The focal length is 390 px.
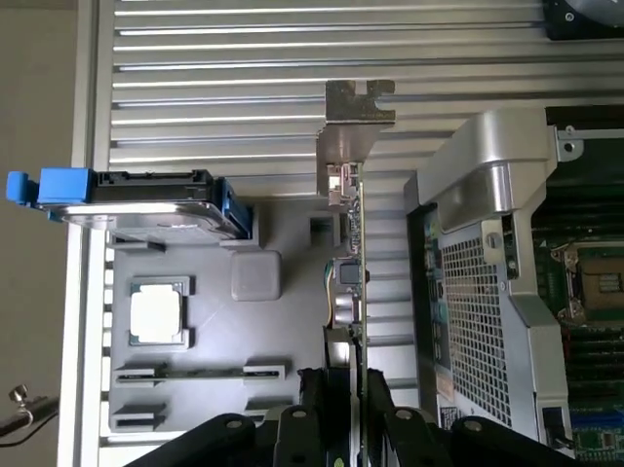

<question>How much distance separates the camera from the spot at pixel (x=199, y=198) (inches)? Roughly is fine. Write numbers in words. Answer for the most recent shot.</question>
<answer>Nine inches</answer>
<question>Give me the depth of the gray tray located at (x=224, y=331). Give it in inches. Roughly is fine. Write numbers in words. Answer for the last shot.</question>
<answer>Fourteen inches</answer>
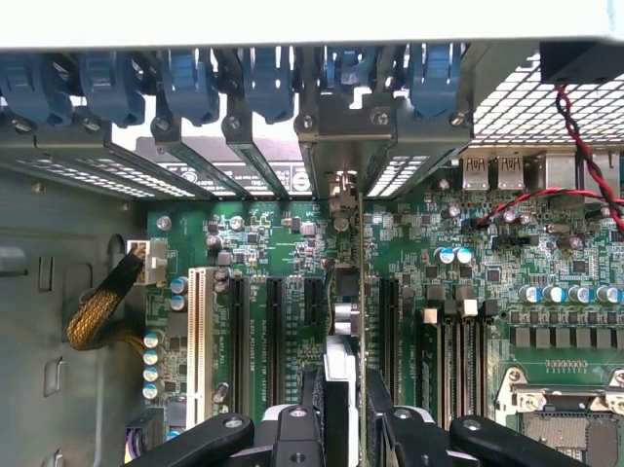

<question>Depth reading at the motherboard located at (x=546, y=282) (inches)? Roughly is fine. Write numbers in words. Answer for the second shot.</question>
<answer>Eight inches</answer>
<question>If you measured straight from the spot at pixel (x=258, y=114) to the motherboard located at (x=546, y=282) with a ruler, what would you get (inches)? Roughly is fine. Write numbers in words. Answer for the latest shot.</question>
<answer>Seven inches</answer>
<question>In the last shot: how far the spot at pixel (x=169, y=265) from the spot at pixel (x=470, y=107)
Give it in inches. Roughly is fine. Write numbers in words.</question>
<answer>Seven inches</answer>
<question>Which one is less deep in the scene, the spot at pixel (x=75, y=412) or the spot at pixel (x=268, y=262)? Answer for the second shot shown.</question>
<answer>The spot at pixel (x=75, y=412)</answer>
